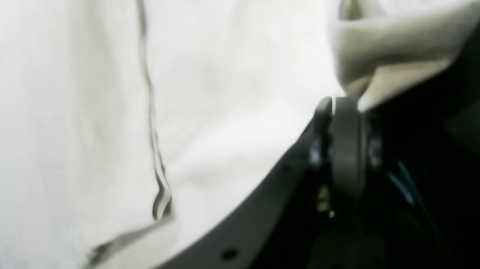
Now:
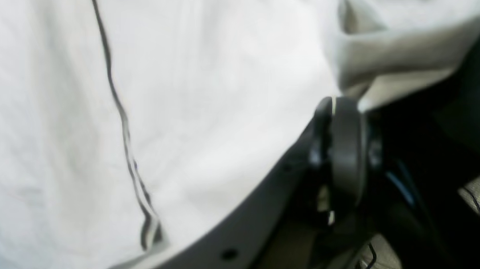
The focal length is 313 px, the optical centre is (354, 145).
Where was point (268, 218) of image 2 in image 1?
on the gripper
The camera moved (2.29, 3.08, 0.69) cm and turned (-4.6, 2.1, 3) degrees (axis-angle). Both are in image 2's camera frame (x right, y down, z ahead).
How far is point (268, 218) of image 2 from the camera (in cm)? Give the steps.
In image 1: it moves with the camera, so can't triangulate
Estimated depth ≈ 6.7 cm
